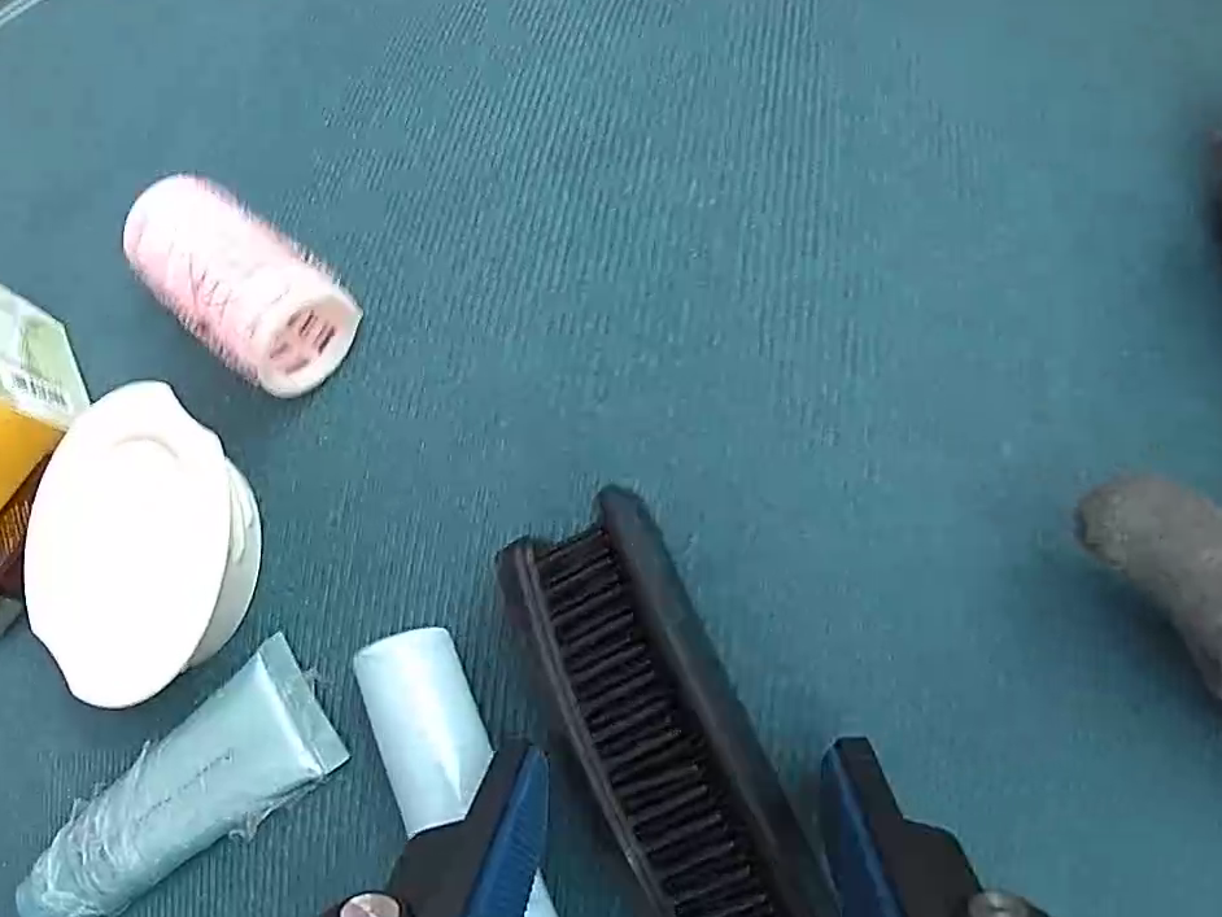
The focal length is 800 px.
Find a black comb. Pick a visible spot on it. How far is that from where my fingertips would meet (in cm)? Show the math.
Where the fingertips would meet: pixel (686, 777), depth ≈ 12.9 cm
Black comb: pixel (664, 776), depth ≈ 11.7 cm
Forward = object depth − fingertip depth = 11.7 − 12.9 = -1.2 cm
Right of the fingertips ≈ -0.3 cm
Down from the fingertips ≈ -0.4 cm
Distance = √(forward² + right² + down²) = √((-1.2)² + (-0.3)² + (-0.4)²) = 1.3 cm
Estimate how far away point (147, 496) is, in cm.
13.5
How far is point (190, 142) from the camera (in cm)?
17.7
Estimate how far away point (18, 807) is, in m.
0.150
